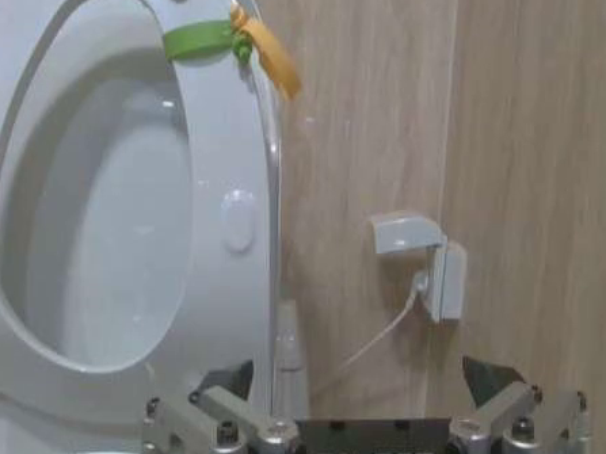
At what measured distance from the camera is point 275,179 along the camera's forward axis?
459 millimetres

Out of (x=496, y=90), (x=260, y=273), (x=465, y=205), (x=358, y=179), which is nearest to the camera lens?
(x=260, y=273)

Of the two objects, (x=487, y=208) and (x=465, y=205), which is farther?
(x=465, y=205)

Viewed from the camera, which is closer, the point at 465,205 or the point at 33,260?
the point at 33,260

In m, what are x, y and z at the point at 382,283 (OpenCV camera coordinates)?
(0.160, 0.085, 0.858)

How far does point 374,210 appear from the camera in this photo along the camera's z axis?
84.6 centimetres

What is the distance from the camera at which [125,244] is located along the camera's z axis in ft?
1.803

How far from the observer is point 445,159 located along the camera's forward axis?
83.1cm

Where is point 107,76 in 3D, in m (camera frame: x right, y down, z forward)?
(-0.223, -0.130, 0.530)

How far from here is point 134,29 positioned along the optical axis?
51.6 centimetres

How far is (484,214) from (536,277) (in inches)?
6.33

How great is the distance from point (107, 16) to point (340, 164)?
44.5 centimetres

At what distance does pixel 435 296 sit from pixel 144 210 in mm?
458

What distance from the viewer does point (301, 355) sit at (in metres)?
0.631

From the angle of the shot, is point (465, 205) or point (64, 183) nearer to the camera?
point (64, 183)

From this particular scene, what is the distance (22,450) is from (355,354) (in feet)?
1.790

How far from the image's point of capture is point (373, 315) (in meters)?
0.863

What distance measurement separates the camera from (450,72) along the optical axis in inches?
32.26

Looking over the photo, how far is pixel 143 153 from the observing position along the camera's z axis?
21.63 inches

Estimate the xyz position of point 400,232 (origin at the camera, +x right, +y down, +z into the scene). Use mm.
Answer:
(161, 7, 709)

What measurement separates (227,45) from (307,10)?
40.3 cm

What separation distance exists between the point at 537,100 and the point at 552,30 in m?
0.062

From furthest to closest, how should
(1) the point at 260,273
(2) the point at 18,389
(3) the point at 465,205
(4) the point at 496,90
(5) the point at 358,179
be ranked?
(5) the point at 358,179 > (3) the point at 465,205 > (4) the point at 496,90 > (2) the point at 18,389 > (1) the point at 260,273
